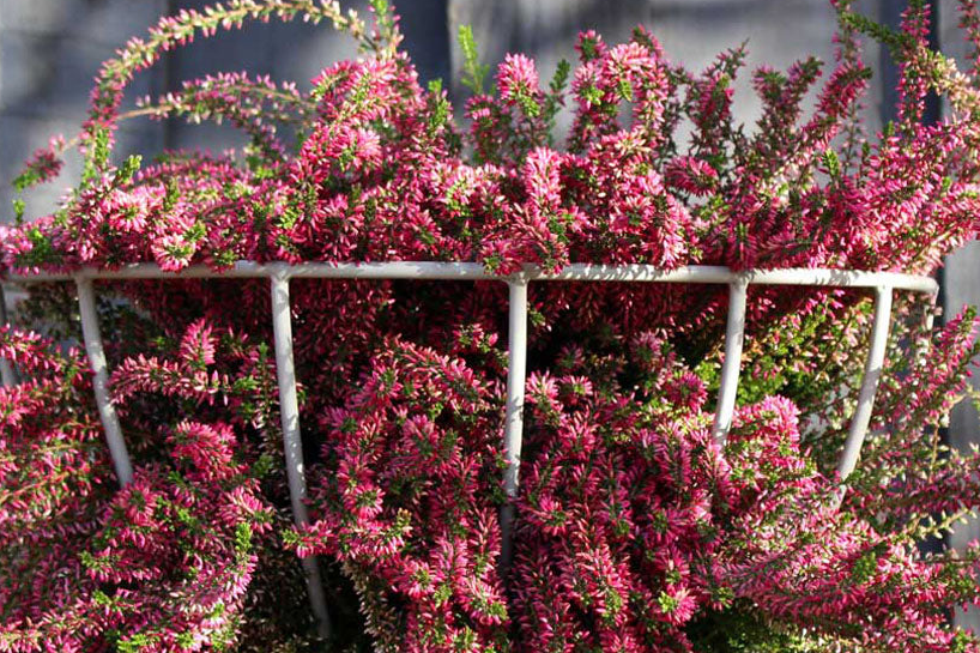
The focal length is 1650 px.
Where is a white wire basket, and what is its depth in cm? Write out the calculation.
Position in the image: (515, 366)
Edges: (7, 380), (935, 292)
Apparent size = √((935 − 7)² + (380 − 292)²) = 932 px
True size ≈ 35.1 cm
Distance = focal length × true size ÷ apparent size = 1650 × 35.1 ÷ 932 = 62.1 cm
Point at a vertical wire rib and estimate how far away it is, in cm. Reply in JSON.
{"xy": [510, 491], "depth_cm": 62.0}
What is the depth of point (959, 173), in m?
0.67
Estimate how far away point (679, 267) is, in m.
0.61
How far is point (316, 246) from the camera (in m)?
0.61
